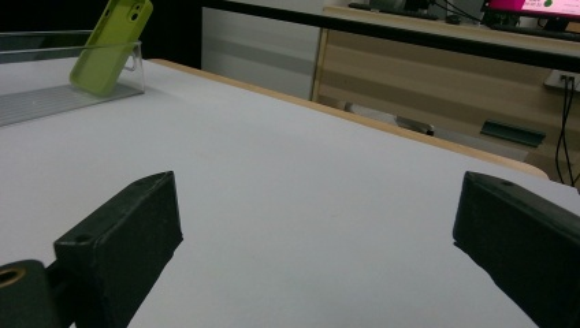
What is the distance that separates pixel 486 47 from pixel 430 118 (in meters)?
0.490

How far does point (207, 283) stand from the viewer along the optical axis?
0.590 feet

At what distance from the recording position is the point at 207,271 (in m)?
0.188

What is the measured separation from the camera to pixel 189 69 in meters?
0.658

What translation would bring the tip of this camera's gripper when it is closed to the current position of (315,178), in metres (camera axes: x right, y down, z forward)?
(0.017, 0.005, 0.182)

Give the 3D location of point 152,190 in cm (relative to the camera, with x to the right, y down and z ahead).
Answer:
(-3.6, 0.7, 7.7)

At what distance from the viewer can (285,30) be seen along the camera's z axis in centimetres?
150.2

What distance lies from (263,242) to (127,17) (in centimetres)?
40.0

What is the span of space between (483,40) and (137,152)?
50.30 inches

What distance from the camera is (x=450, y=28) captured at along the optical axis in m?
1.170

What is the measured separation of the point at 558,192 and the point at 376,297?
0.285 metres

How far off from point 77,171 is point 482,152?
1.676ft

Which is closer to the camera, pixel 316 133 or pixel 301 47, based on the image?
pixel 316 133

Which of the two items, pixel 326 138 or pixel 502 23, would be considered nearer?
pixel 326 138

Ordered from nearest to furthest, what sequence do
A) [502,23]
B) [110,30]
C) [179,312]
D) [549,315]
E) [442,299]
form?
[549,315] → [179,312] → [442,299] → [110,30] → [502,23]

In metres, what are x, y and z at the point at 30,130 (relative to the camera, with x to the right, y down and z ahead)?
(-0.276, -0.037, 0.315)

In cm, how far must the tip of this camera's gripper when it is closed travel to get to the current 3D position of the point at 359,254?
12.3

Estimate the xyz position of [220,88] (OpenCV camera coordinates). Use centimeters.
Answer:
(-11.6, -13.1, 50.7)

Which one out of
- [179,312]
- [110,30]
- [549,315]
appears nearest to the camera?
[549,315]

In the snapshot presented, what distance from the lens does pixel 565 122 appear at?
1.106 m

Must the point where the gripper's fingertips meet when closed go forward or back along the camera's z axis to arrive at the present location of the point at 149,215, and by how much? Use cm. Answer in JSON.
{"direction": "back", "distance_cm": 3.8}

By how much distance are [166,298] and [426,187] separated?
25.4cm

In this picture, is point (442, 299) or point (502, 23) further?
point (502, 23)

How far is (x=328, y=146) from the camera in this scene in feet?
1.181

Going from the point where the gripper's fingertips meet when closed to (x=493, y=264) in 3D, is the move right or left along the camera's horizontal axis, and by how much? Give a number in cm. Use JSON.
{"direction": "right", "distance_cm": 4.8}

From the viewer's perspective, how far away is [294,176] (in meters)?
0.293

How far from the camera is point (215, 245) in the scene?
0.207 meters
